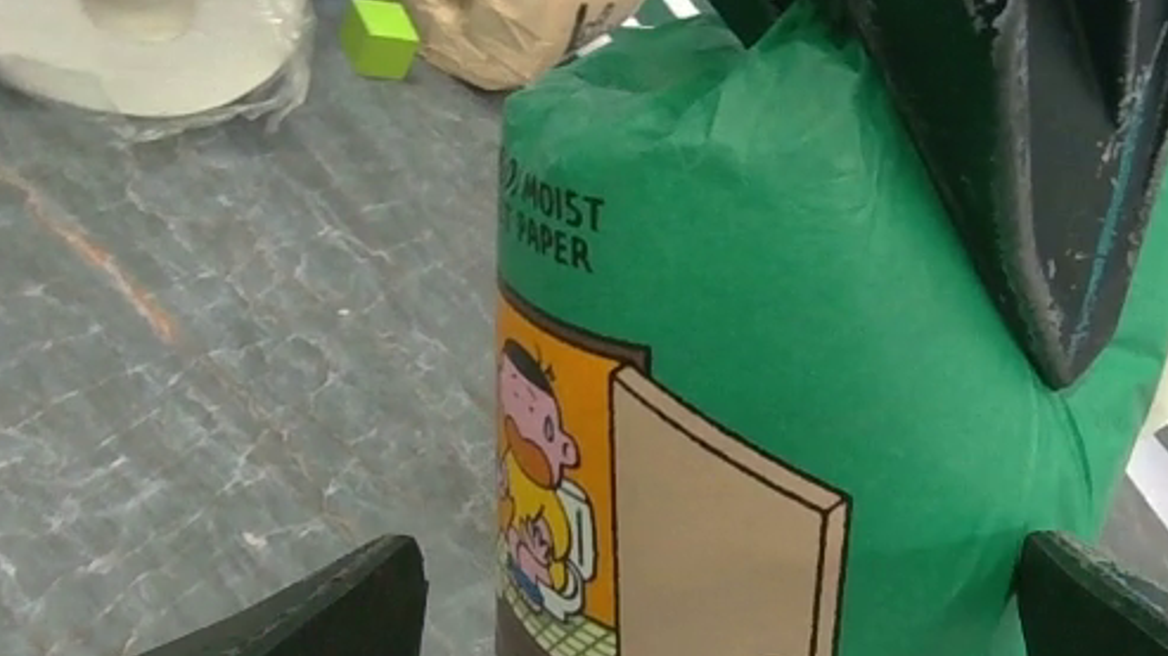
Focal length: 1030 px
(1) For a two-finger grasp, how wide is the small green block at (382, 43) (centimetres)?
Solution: About 3.5 cm.
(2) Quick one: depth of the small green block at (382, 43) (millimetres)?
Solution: About 465 mm.
